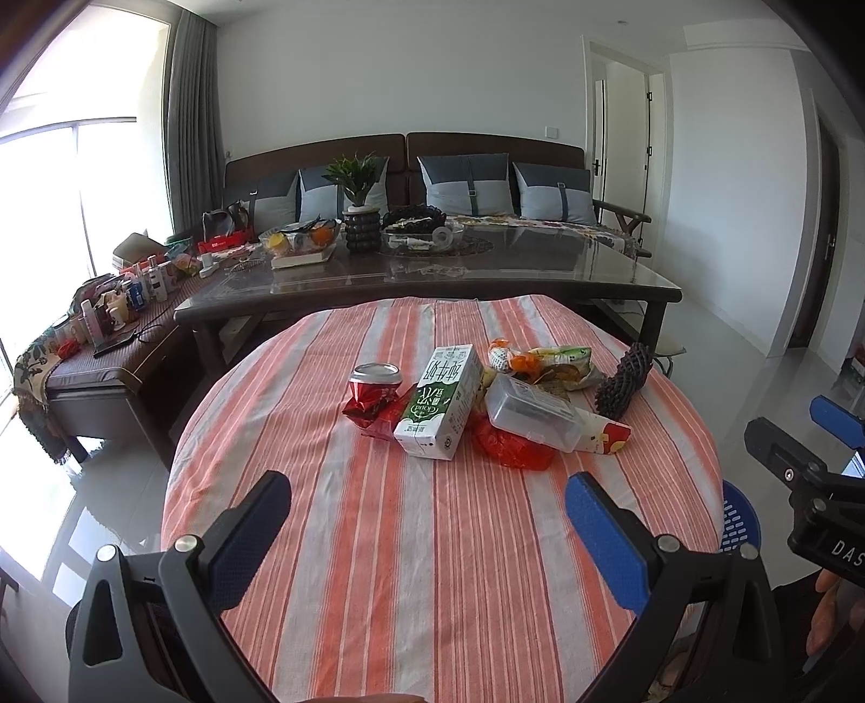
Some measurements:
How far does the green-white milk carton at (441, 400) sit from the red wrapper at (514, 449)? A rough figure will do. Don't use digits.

Eighty-one millimetres.

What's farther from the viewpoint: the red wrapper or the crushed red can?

The crushed red can.

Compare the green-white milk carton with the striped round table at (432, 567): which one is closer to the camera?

The striped round table.

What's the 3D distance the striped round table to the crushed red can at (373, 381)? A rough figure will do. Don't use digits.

One hundred eighty-seven millimetres.

